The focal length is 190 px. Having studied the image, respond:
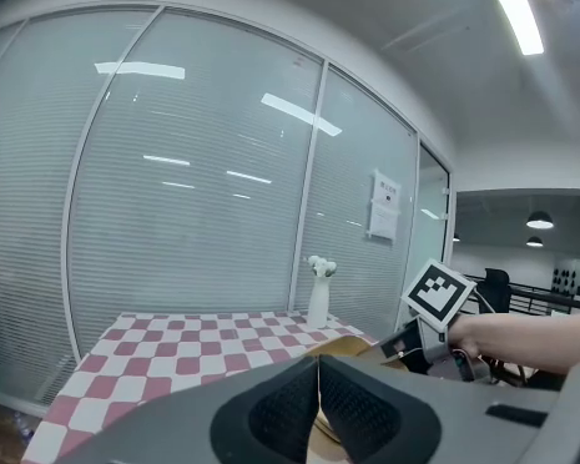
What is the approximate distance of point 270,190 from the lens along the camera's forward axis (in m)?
0.936

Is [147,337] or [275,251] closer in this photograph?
[147,337]

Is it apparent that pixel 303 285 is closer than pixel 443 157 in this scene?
Yes

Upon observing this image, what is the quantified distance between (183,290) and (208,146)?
64.5 centimetres

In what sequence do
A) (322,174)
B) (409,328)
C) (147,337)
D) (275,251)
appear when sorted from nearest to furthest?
(409,328)
(147,337)
(275,251)
(322,174)

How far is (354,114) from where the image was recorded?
3.893ft

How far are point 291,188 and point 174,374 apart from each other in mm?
899

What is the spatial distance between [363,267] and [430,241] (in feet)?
3.839

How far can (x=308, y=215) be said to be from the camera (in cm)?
102.7

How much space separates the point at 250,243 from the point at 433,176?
6.923ft

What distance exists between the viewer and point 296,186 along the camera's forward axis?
3.269 feet

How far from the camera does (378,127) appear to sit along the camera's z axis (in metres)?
1.286

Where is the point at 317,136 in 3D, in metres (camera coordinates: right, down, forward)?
(0.150, -0.563, 1.055)

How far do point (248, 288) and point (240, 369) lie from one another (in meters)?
0.469

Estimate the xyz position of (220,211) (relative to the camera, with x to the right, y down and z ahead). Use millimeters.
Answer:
(-313, -96, 838)

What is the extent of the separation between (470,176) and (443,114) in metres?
0.906

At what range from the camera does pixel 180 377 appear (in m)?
0.350

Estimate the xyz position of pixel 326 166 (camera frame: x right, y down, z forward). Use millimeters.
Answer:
(205, -388, 1078)

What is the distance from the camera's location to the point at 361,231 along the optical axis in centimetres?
119.3

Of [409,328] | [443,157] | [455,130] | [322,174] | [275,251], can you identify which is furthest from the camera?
[455,130]

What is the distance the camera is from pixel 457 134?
6.512 feet

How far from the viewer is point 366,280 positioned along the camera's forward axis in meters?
1.217

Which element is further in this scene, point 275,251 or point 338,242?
point 338,242
